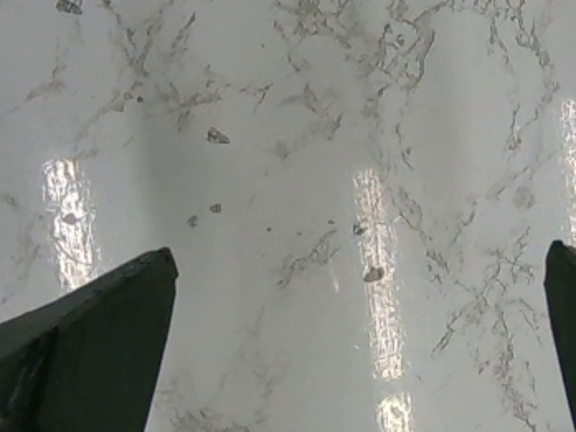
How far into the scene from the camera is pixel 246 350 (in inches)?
12.69

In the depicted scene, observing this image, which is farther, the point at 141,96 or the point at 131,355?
the point at 141,96

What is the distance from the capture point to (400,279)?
0.332m

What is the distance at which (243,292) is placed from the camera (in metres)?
0.319

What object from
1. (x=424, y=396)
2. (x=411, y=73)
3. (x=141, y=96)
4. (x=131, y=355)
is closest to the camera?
(x=131, y=355)

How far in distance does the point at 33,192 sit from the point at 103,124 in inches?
1.65

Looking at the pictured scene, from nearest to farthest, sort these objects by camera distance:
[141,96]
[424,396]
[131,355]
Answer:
[131,355] → [141,96] → [424,396]

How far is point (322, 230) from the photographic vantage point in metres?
0.322

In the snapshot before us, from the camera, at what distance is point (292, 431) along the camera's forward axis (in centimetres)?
33.1

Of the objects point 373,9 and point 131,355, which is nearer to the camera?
point 131,355

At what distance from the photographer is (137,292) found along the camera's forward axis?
0.130 metres

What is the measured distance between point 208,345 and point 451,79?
0.588 ft

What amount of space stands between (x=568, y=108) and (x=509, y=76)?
0.040m

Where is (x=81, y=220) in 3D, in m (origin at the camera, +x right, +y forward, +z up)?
(-0.092, 0.303, -0.001)

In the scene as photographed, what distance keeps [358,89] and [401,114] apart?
26mm

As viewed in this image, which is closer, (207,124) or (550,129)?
(207,124)

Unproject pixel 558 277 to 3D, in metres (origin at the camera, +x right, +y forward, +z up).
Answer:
(0.058, 0.133, -0.013)

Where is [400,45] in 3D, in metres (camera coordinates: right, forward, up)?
(0.057, 0.318, 0.086)

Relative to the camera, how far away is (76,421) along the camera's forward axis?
10.6 cm

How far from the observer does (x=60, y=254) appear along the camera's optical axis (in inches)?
11.93

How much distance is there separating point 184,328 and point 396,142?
0.451 ft

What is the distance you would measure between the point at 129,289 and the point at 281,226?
0.194 metres

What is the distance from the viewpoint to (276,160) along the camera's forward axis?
314 millimetres
